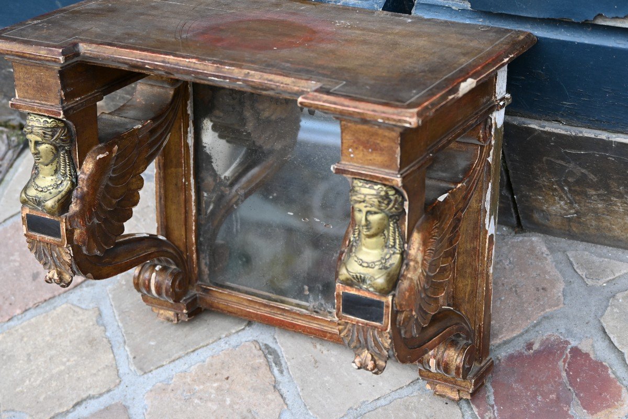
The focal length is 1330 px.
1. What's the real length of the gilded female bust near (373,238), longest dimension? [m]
0.13
